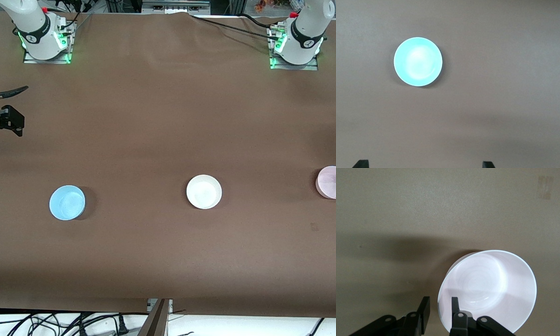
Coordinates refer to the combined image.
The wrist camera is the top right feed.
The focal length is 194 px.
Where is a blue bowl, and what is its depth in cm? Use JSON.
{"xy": [417, 61], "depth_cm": 51.4}
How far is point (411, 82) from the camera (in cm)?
51.0
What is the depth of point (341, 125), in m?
0.545
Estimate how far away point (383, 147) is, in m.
0.556
